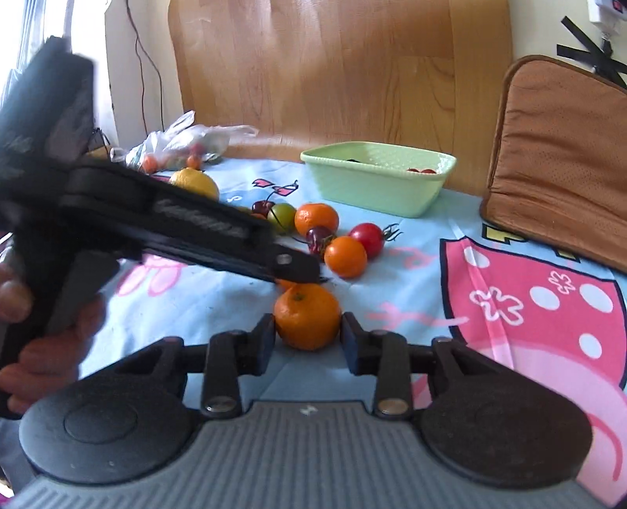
Suppose the image is rotated so its right edge becomes the top edge. Would the yellow fruit near [190, 179] be above or below the smaller orange near [345, 255]?
below

Seen through the front of a slide of this image, which side holds the plastic bag near [183, 145], left or right?
left

Suppose the lens faces south horizontally: is the plastic bag near [183, 145] more to the east or west of the image centre?
east

